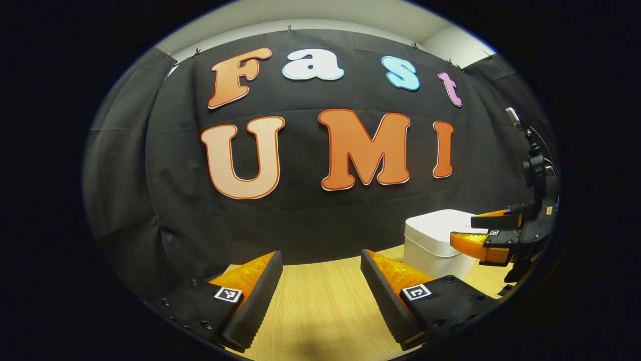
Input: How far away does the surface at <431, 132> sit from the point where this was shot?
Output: 19.6 in
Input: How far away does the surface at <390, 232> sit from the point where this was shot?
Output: 22.5 in
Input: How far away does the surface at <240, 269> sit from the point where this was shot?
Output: 3.7 in
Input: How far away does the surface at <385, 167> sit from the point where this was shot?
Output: 21.0 in
